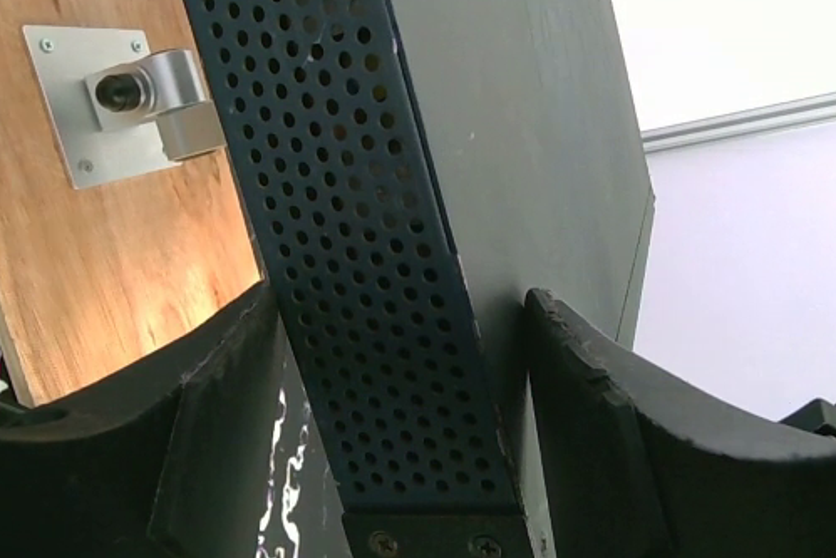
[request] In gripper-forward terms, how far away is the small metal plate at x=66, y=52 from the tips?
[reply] approximately 26 centimetres
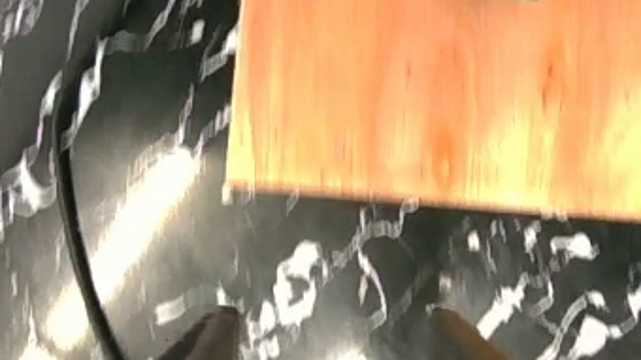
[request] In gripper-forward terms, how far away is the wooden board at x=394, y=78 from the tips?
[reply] approximately 23 centimetres
